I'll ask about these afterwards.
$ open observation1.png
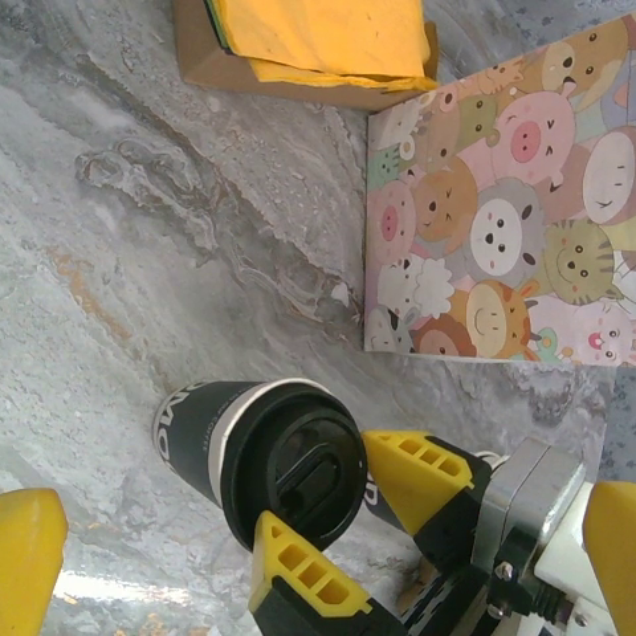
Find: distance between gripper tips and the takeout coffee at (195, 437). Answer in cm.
19.6

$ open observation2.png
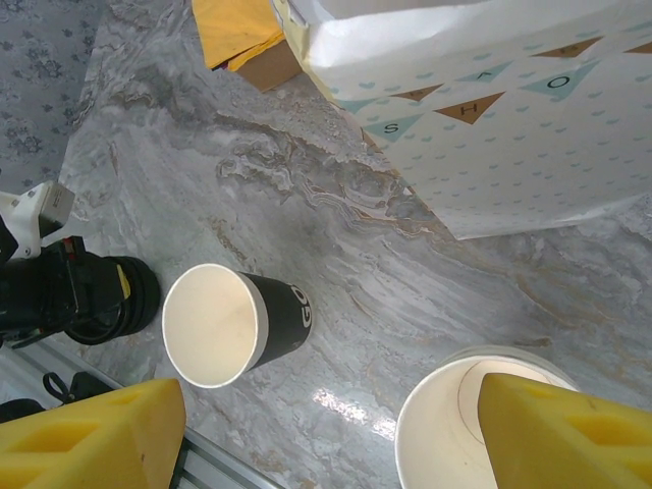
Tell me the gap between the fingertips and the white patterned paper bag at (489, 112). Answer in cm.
8.7

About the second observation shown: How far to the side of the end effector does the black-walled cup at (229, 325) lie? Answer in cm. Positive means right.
-8.7

